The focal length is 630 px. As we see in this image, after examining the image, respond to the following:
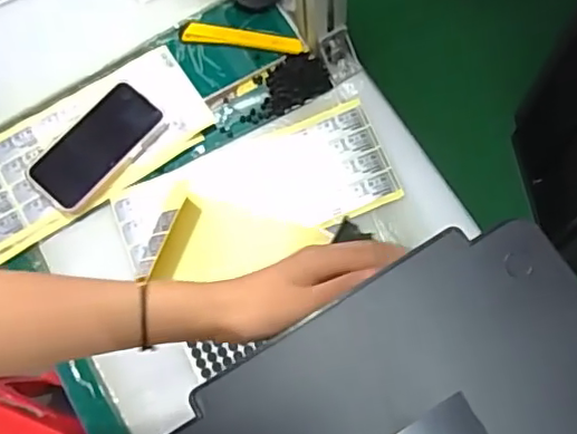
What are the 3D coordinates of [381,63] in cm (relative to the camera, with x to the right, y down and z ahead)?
(11.9, -19.6, 80.9)

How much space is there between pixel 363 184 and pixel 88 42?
1.151ft

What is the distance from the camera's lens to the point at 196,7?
738mm

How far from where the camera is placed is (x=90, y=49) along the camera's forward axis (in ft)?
2.39

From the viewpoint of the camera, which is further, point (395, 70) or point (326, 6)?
point (395, 70)

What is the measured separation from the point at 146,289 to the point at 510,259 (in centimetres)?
23.9

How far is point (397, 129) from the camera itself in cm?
69.1

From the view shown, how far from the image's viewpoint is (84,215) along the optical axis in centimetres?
66.8

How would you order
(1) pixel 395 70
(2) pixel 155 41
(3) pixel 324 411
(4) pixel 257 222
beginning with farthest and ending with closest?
(1) pixel 395 70 > (2) pixel 155 41 > (4) pixel 257 222 > (3) pixel 324 411

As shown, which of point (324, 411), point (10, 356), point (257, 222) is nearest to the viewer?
point (324, 411)

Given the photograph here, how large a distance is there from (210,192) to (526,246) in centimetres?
43.6

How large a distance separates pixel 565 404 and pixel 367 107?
1.552ft

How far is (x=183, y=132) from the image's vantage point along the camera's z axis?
2.265 ft

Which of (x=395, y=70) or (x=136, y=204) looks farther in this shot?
(x=395, y=70)

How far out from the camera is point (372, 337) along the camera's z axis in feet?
0.85

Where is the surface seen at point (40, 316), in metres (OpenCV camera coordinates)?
(-0.150, 0.061, 0.389)

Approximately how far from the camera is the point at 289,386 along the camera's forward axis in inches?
10.09

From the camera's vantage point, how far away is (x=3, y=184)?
68.7 centimetres

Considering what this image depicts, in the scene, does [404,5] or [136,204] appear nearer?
[136,204]

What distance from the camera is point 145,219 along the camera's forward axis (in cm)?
66.0

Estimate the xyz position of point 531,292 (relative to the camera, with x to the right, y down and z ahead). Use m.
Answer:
(0.103, 0.032, 0.259)

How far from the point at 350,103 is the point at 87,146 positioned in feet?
0.93

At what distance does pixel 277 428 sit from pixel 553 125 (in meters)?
0.44
